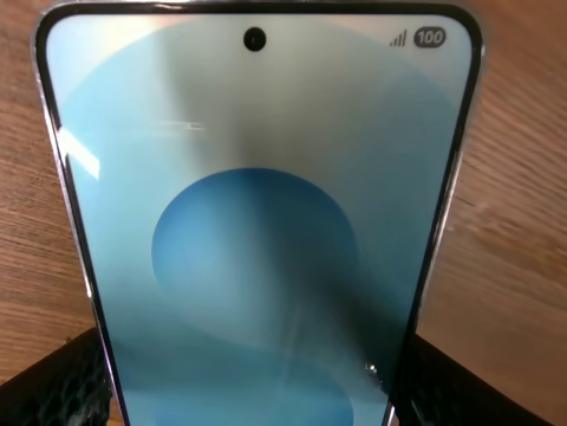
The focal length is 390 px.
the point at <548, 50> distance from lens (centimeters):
11.7
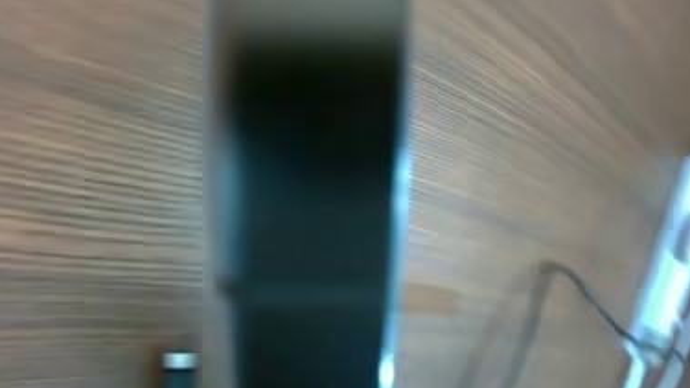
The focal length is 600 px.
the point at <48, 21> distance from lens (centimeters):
15.5
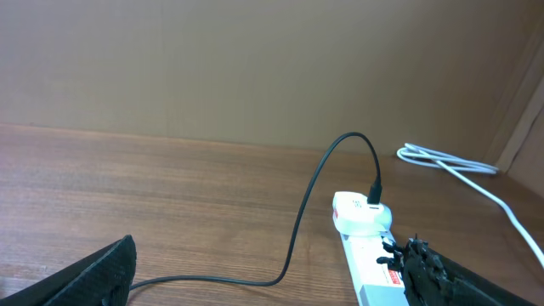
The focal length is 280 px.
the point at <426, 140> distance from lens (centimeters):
63.6
